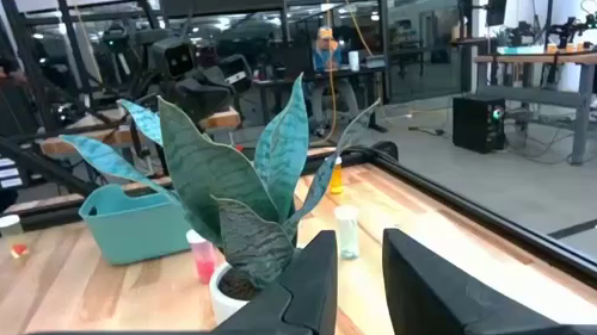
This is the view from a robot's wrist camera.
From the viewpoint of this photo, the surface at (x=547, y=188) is 2.476 m away.
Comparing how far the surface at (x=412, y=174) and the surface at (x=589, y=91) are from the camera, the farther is the surface at (x=589, y=91).
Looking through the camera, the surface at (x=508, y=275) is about 0.381 m away.
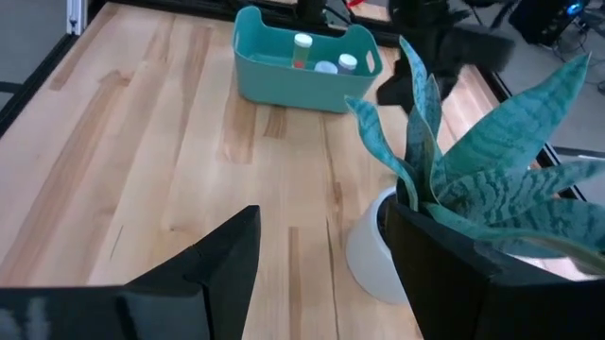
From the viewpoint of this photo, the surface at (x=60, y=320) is 0.036 m away.
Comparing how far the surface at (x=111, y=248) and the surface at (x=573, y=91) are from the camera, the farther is the surface at (x=111, y=248).
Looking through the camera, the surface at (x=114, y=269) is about 0.276 m away.
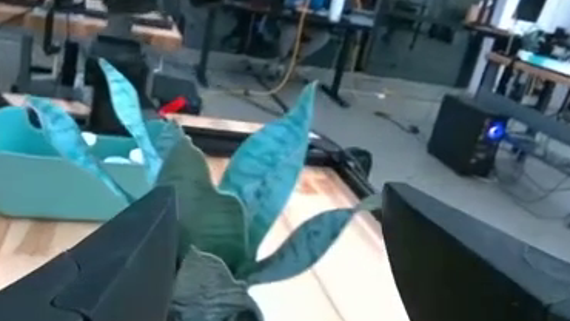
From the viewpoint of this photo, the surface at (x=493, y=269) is 0.072 m away.
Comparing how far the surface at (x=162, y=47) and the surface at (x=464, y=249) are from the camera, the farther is the surface at (x=162, y=47).
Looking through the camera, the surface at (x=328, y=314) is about 0.528 m away.
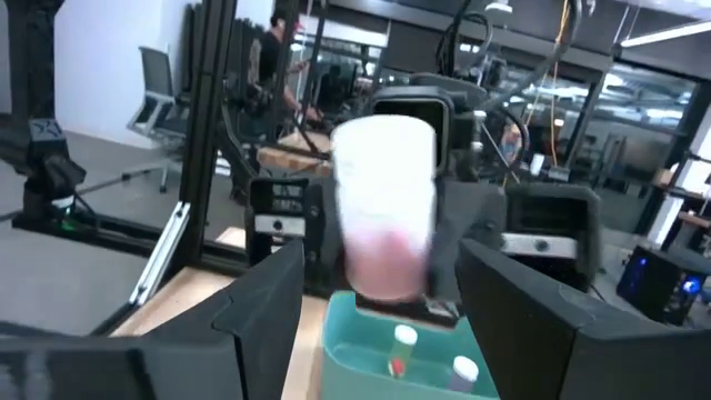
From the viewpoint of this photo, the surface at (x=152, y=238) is 0.605 m away.
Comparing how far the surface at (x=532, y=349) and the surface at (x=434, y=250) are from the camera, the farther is the surface at (x=434, y=250).
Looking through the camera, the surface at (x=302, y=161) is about 1.582 m away.
